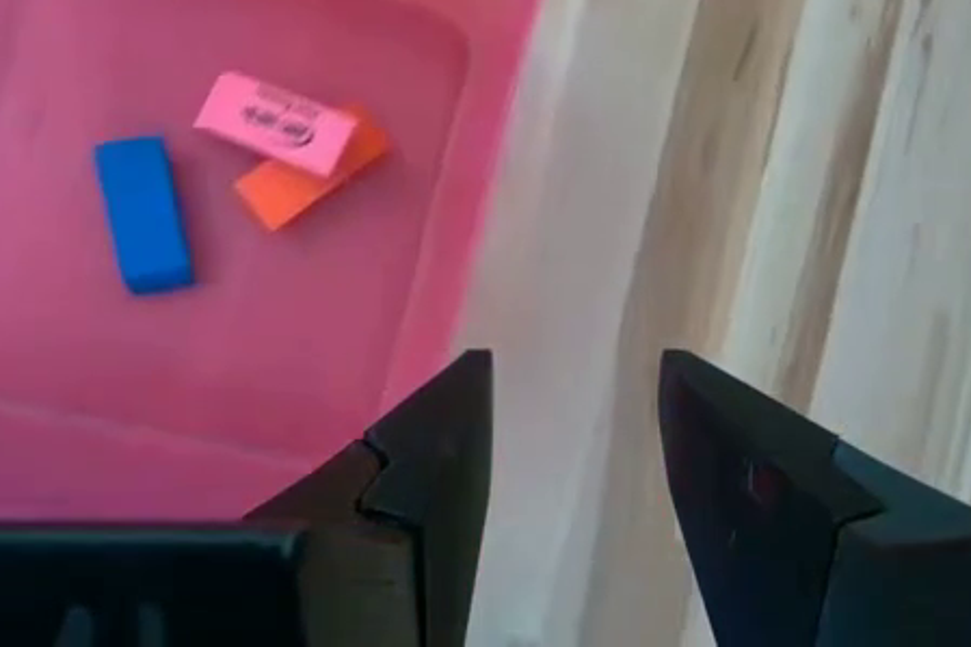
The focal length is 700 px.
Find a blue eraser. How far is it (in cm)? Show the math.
Location: (141, 206)
Endpoints: (127, 142), (160, 290)
Size in pixels = sqrt((160 - 127)^2 + (290 - 142)^2) = 152 px
True size: about 4.8 cm
Depth = focal length * true size / size in pixels = 700 * 4.8 / 152 = 22.1 cm
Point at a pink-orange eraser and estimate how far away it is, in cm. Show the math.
Location: (256, 115)
Endpoints: (209, 97), (345, 148)
Size in pixels = sqrt((345 - 209)^2 + (148 - 97)^2) = 145 px
True size: about 4.8 cm
Depth = focal length * true size / size in pixels = 700 * 4.8 / 145 = 23.2 cm
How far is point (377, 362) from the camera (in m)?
0.25
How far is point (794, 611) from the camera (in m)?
0.07
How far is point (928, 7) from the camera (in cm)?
29.2
